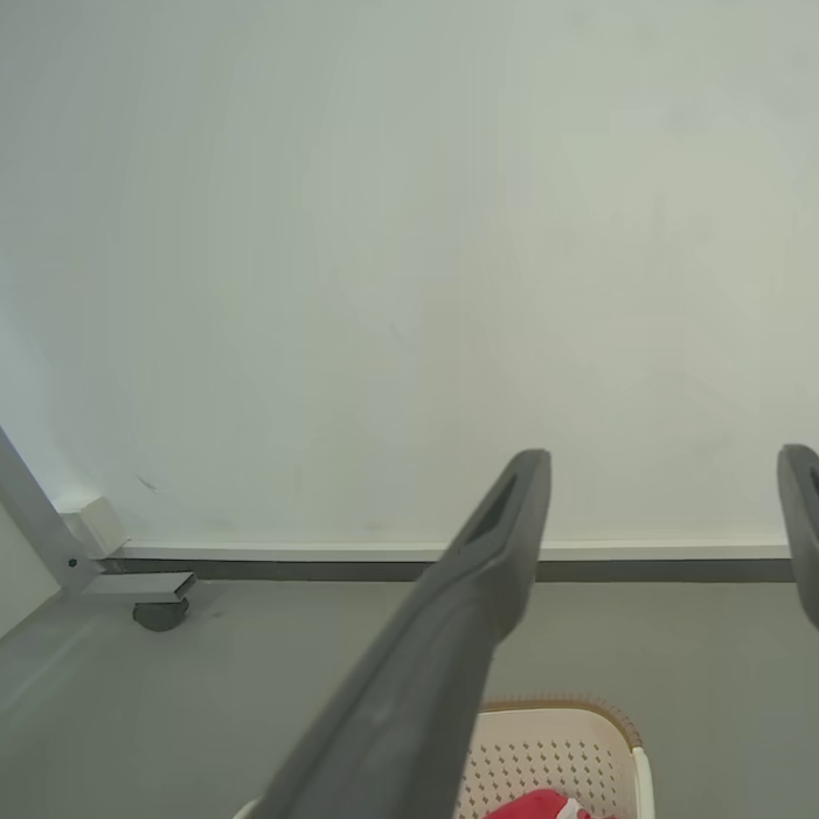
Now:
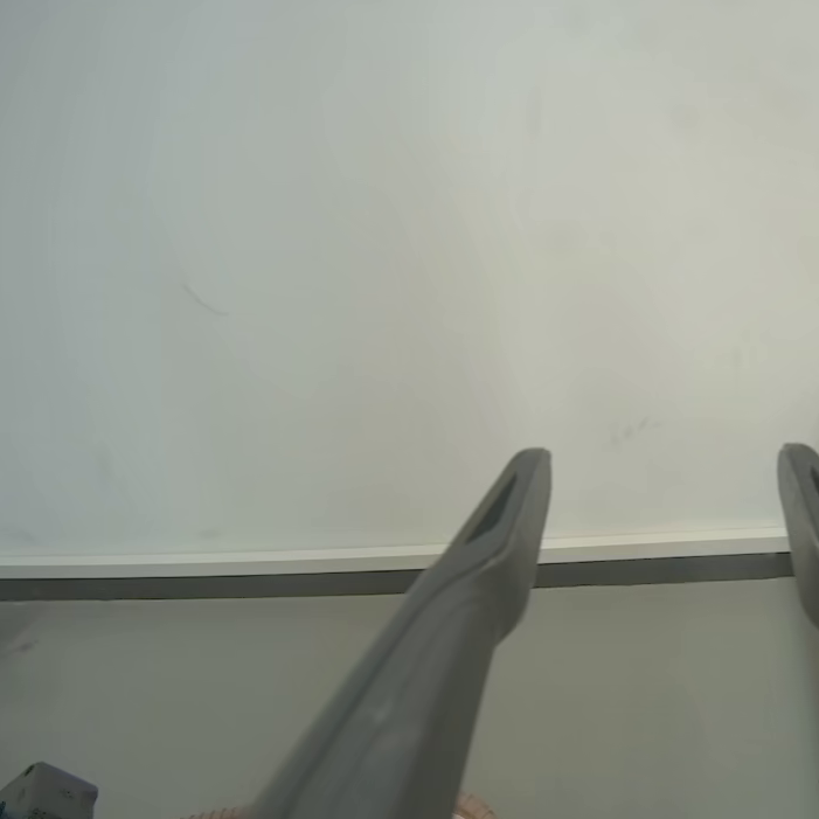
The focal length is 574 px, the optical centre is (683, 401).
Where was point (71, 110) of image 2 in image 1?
[328, 206]
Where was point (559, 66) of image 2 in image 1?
[676, 184]
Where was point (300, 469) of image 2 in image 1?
[451, 473]
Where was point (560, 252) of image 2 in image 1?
[667, 313]
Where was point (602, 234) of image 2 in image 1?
[699, 299]
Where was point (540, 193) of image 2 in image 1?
[656, 270]
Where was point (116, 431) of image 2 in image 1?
[315, 439]
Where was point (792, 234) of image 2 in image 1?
out of view
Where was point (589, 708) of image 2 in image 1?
[672, 674]
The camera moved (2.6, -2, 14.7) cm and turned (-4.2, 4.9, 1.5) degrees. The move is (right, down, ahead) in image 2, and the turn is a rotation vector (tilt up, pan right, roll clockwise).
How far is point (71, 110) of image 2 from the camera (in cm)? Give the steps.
Match in image 1: (328, 206)
Lens distortion: too large to triangulate
Depth ≈ 39.8 cm
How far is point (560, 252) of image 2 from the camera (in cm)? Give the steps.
Match in image 1: (667, 313)
Lens distortion: small
Without the rotation = (667, 313) rotated by (4.2, -4.9, -1.5) degrees = (614, 270)
Shift in x = 614 − 560 = 54 px
Pixels from centre = 614 − 683 = -69 px
Depth = (focal length × move right − pixels from centre × move ahead) / shift = (574 × 2.6 − (-69) × 14.7) / 54 = (1492.4 − (-1014.3)) / 54 = 2506.7 / 54 = 46.4 cm
